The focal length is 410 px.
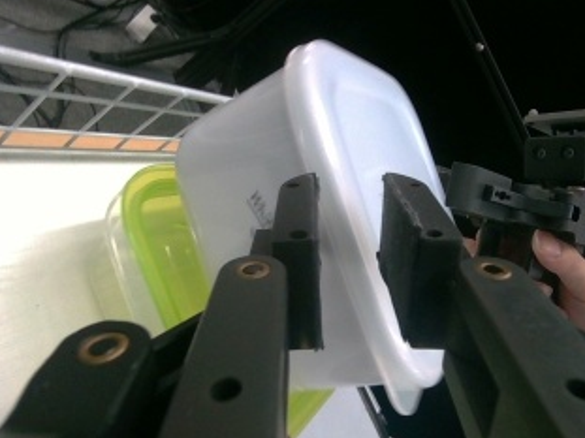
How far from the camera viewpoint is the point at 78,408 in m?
0.050

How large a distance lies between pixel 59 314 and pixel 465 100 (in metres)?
1.114

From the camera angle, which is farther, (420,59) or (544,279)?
(420,59)

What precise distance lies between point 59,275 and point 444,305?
145 millimetres

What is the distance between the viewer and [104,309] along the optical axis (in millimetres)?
169

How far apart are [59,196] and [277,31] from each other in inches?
49.58

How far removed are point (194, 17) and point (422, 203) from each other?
1.557m

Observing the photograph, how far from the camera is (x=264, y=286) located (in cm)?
6.9

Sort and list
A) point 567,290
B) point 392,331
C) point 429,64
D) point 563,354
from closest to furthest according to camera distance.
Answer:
point 563,354
point 392,331
point 567,290
point 429,64

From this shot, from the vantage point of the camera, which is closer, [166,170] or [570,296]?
[166,170]

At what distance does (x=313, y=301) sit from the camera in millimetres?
83

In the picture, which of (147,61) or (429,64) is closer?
(429,64)

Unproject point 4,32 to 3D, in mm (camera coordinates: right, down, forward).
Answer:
(-743, -484, 1115)

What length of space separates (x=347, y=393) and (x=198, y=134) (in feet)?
1.813

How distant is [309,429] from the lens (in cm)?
51.6

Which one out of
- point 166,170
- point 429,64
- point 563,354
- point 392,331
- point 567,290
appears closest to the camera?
point 563,354

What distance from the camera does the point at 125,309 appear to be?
16.5 cm

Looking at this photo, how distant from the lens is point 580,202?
0.693 feet

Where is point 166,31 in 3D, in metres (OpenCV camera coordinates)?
(-0.452, -0.681, 1.511)

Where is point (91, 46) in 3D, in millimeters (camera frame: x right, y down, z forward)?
(-619, -535, 1307)

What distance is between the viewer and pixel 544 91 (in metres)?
0.972

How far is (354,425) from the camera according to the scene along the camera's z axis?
0.589 meters

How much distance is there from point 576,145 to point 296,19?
3.814 ft
